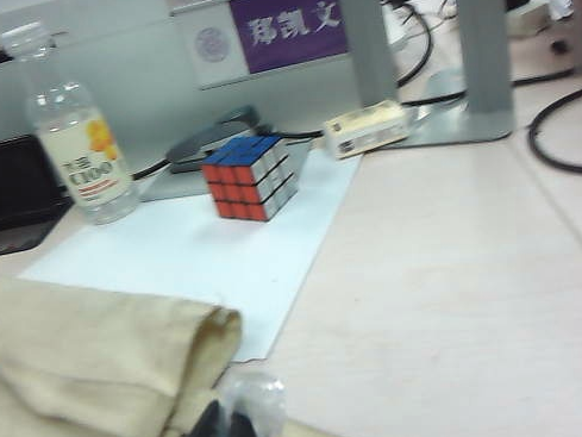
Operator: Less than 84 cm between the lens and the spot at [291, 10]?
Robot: yes
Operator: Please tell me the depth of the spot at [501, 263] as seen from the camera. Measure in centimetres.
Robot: ~35.3 cm
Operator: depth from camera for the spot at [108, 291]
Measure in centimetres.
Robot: ~41.8 cm
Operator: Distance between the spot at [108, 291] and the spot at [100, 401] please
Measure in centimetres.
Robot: ~11.4 cm
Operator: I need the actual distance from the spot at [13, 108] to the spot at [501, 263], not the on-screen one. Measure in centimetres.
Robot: ~56.2 cm
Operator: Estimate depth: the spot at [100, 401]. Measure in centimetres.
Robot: ~32.1 cm
